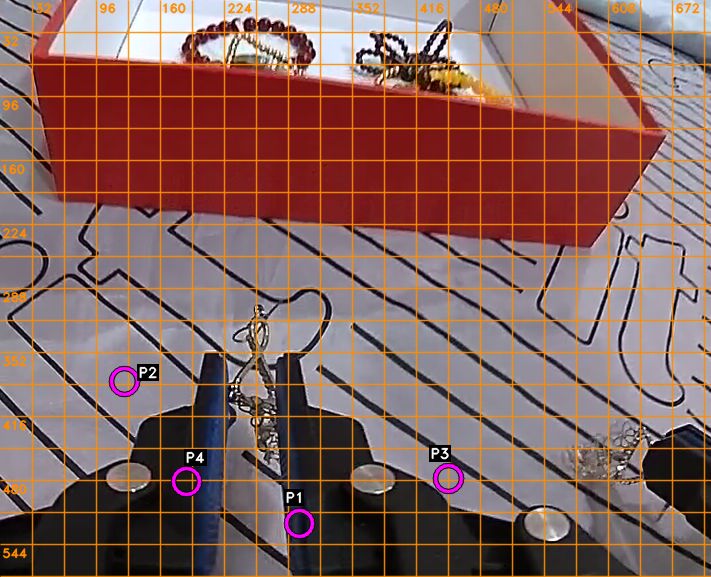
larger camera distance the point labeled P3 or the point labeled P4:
the point labeled P3
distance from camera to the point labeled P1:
3.0 inches
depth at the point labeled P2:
6.2 inches
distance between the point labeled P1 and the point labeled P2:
4.0 inches
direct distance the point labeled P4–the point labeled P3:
4.2 inches
